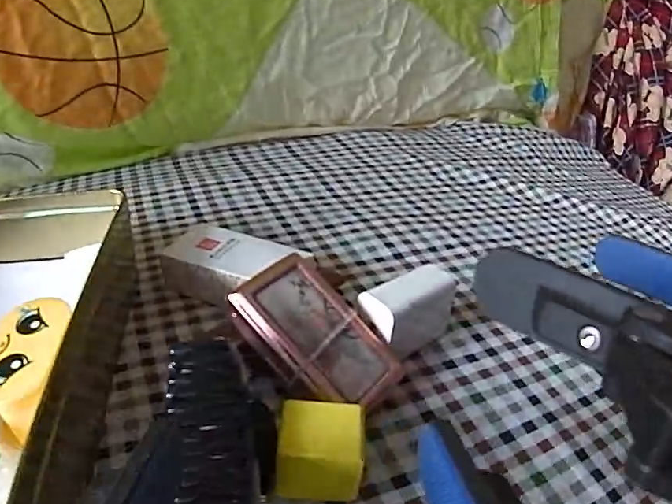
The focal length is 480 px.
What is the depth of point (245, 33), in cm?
37.9
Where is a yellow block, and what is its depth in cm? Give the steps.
Pixel: (319, 437)
Edge pixels: (317, 500), (324, 402)
Span in pixels = sqrt((324 - 317)^2 + (500 - 402)^2) = 98 px
Physical span: about 3.5 cm
Distance = focal length * physical span / span in pixels = 480 * 3.5 / 98 = 17.1 cm
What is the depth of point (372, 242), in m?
0.317
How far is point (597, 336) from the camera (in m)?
0.083
